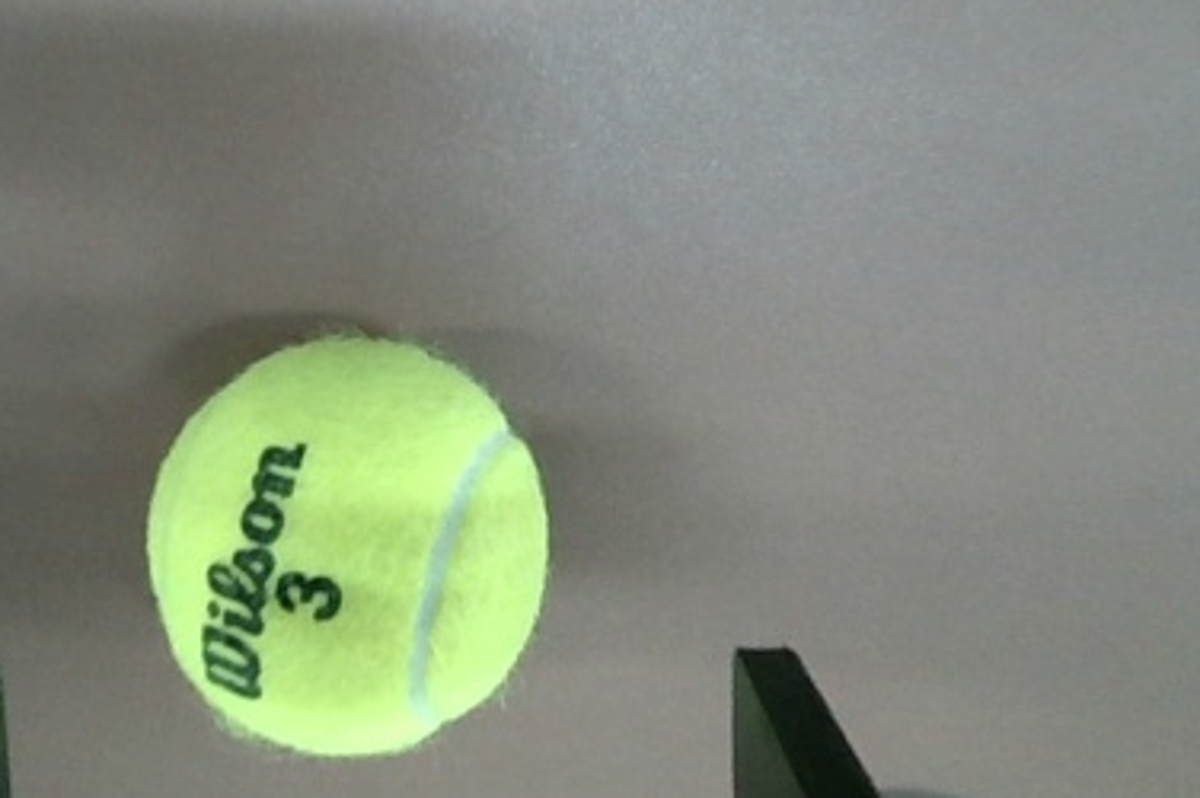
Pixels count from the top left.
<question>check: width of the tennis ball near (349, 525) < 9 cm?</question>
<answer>Yes.</answer>
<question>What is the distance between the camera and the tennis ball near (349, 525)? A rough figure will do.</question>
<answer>19 cm.</answer>
